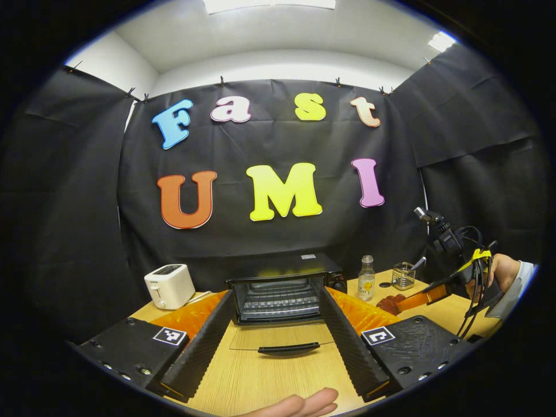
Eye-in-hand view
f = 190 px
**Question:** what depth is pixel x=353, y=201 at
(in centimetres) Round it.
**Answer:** 82

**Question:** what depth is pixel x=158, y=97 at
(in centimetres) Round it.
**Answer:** 79

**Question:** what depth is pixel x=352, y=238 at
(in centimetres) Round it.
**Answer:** 80

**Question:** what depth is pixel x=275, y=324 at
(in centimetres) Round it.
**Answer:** 43

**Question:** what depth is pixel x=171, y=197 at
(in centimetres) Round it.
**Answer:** 75

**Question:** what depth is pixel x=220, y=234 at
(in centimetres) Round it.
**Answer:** 76

